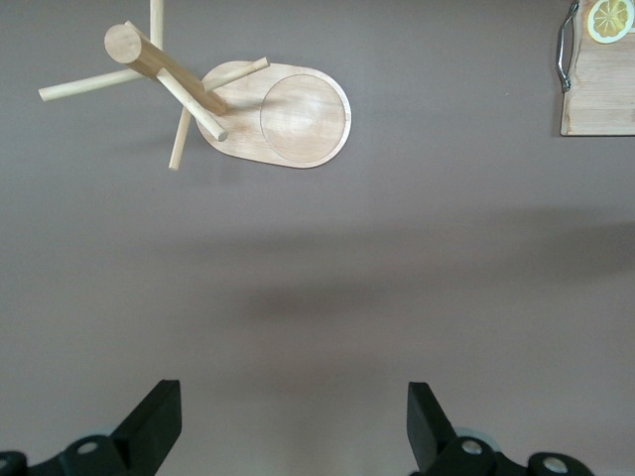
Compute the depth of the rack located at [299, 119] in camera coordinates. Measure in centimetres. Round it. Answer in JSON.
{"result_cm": 54}
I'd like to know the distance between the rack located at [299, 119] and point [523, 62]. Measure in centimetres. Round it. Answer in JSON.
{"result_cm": 33}
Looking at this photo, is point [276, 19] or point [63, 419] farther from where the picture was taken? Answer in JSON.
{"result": "point [63, 419]"}
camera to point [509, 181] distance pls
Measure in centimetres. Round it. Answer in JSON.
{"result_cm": 57}
